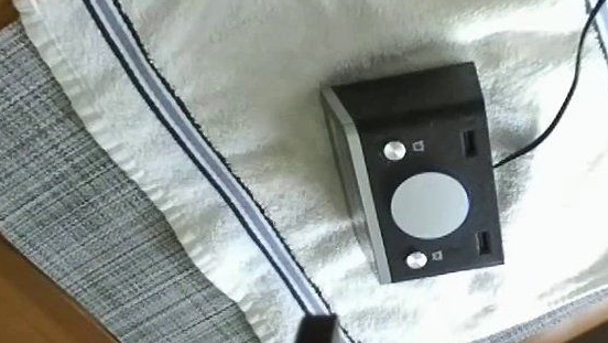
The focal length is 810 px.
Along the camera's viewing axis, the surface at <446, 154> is 15.7 inches out.
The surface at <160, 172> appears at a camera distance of 18.7 inches.
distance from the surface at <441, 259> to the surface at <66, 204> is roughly 8.7 inches
